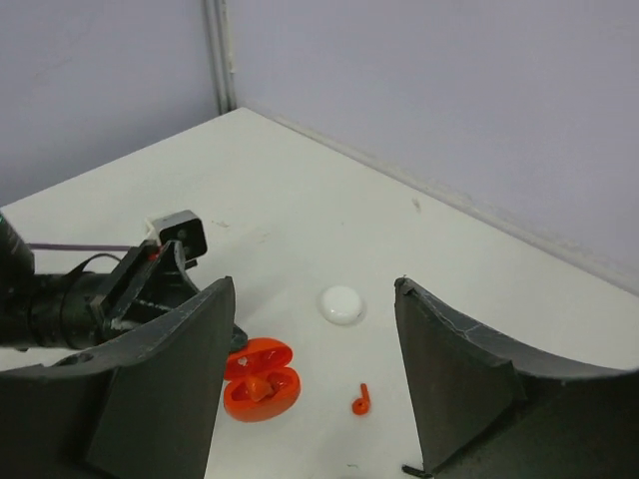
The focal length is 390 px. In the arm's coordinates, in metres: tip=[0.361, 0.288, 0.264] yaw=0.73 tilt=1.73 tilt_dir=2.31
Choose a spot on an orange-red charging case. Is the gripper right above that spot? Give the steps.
Orange-red charging case: at (265, 388)
Where the gripper would land: below the image
Gap right in the image ≈ -0.026 m
Gap up in the image ≈ 0.014 m
Image right, in the arm's axes = (cos(yaw), sin(yaw)) = (cos(0.73), sin(0.73)) = (0.745, 0.667)
Image up, in the arm's axes = (-sin(yaw), cos(yaw)) = (-0.667, 0.745)
Move = gap right × image right + gap up × image up = -0.026 × (0.745, 0.667) + 0.014 × (-0.667, 0.745) = (-0.029, -0.007) m
New position = tip + move = (0.361, 0.288) + (-0.029, -0.007) = (0.332, 0.281) m
Distance to move = √((-0.029)² + (-0.007)²) = 0.030 m
Lined up (within 0.02 m)? 0.030 ≥ 0.02, so no
